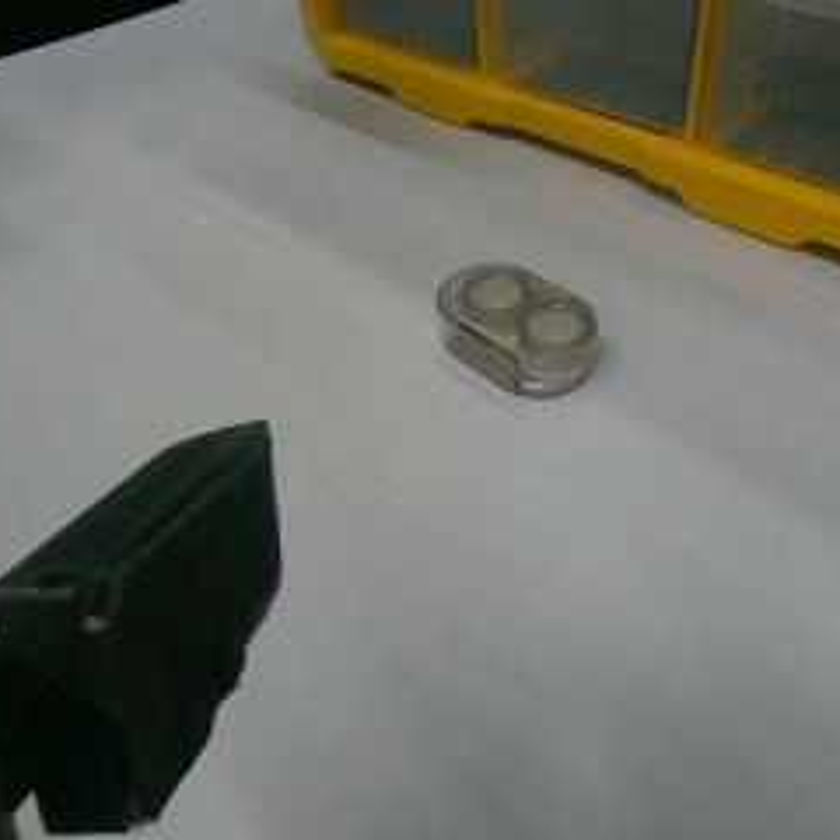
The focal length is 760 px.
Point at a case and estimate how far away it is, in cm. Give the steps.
Pixel: (519, 323)
Edges: (439, 291), (592, 368)
Span in pixels = sqrt((592 - 439)^2 + (368 - 291)^2) = 171 px
True span ≈ 6.5 cm
Depth = focal length * true span / span in pixels = 760 * 6.5 / 171 = 28.9 cm
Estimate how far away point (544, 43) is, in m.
0.366
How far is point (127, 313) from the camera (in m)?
0.308
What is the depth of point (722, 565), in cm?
22.1
